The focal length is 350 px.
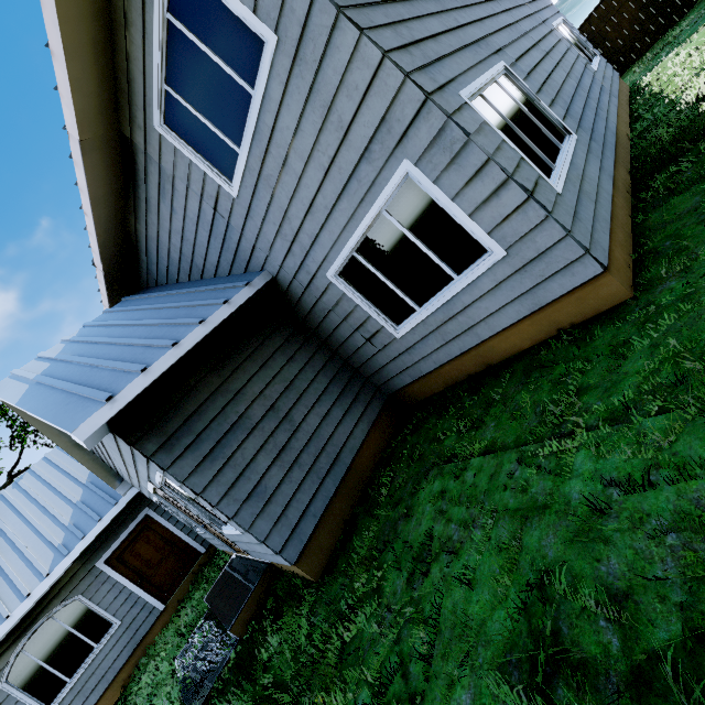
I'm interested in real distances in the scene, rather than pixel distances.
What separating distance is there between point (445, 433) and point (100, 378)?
14.9ft

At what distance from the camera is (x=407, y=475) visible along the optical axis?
15.5ft

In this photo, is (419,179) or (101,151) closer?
(419,179)

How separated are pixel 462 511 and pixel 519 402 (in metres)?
1.31

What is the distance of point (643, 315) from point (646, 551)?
213cm

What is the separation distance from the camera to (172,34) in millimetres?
3814

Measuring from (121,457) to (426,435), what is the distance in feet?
15.6

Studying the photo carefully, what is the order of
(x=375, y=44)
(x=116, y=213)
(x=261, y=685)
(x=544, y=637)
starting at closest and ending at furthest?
(x=544, y=637) < (x=375, y=44) < (x=261, y=685) < (x=116, y=213)

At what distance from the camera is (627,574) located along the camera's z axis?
1919mm

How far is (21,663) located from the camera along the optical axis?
27.6 feet

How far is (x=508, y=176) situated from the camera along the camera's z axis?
3.16 metres

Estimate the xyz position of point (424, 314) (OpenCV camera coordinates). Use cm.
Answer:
(95, -50, 466)

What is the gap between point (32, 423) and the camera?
22.4 ft

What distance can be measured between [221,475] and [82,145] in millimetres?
4813

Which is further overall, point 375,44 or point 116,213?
point 116,213

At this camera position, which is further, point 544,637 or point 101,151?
point 101,151

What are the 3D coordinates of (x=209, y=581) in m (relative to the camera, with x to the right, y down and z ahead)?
(-3.66, 5.86, 9.04)

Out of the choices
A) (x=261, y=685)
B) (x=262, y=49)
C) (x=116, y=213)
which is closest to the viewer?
(x=262, y=49)

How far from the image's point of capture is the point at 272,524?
4.57 m

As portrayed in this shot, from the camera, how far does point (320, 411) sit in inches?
219

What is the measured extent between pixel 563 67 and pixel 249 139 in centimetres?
592

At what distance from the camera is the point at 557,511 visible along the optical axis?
8.24 ft

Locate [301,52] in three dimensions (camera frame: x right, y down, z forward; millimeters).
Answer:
(-478, -2801, 3289)
